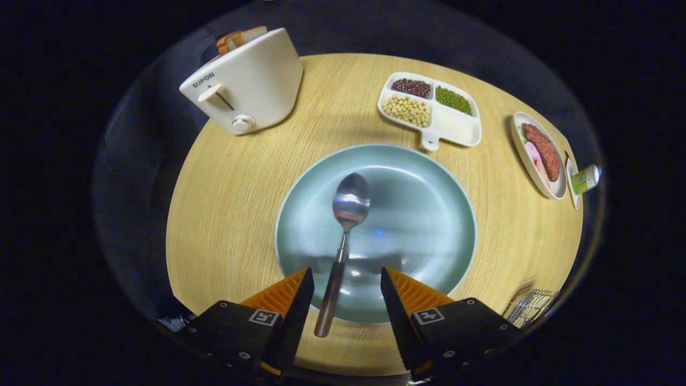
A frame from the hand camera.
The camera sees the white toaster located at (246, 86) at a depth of 0.14 m.
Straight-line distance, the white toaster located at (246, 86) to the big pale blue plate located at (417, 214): 0.27 m.
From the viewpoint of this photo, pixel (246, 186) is 0.23 m away.
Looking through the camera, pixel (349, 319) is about 0.14 m away.
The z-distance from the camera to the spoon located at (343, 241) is 0.18 m.
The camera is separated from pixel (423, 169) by 0.18 m.
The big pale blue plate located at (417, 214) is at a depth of 0.18 m.
